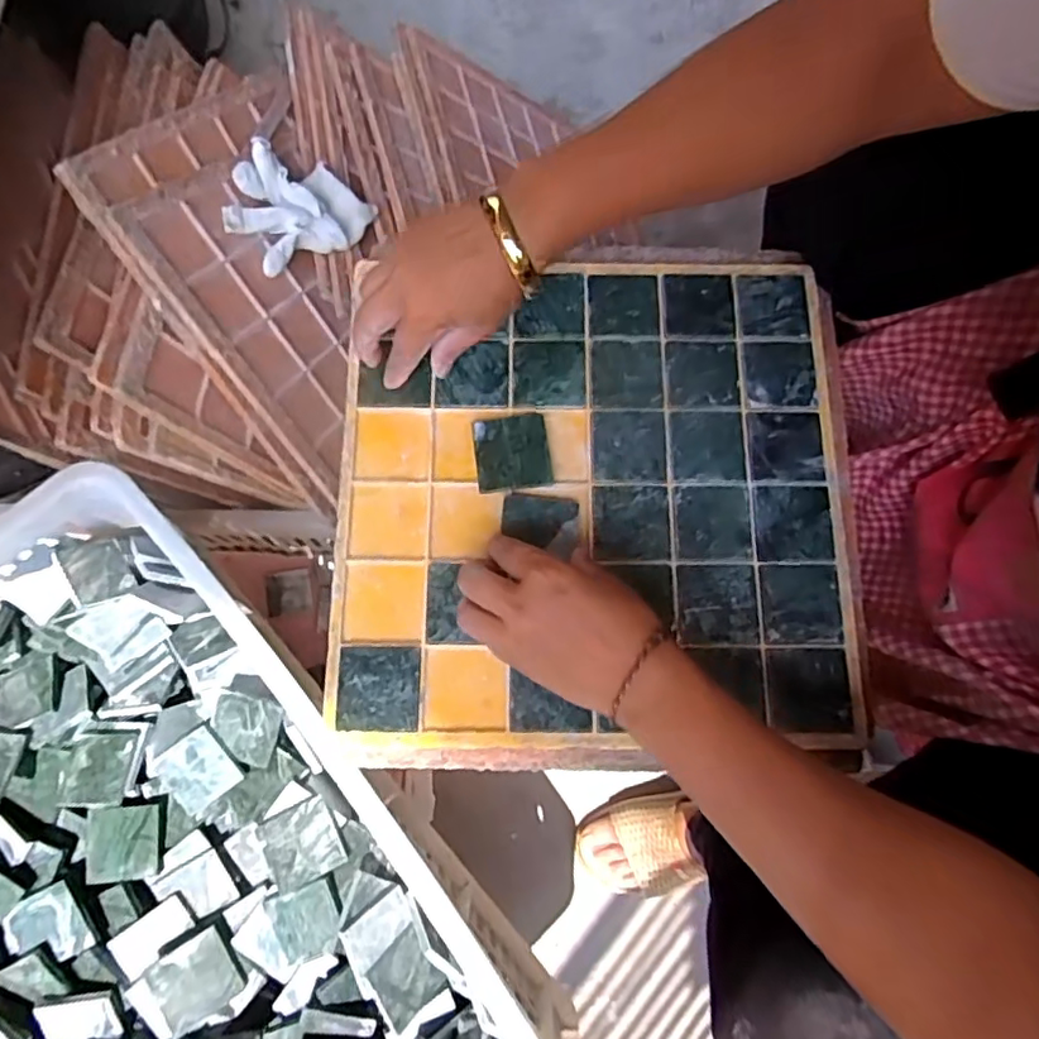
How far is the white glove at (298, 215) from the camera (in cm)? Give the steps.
Edges: (250, 142), (363, 237)
Real size ≈ 12.4 cm
Size in the image = √((363 − 250)² + (237 − 142)²) = 148 px
Focal length ≈ 700 px
Depth = focal length × real size / size in the image = 700 × 12.4 / 148 = 58.6 cm
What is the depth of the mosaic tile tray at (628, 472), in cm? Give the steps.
Edges: (337, 516), (849, 516)
Real size ≈ 33.4 cm
Size in the image = 849 − 337 = 512 px
Depth = focal length × real size / size in the image = 700 × 33.4 / 512 = 45.7 cm
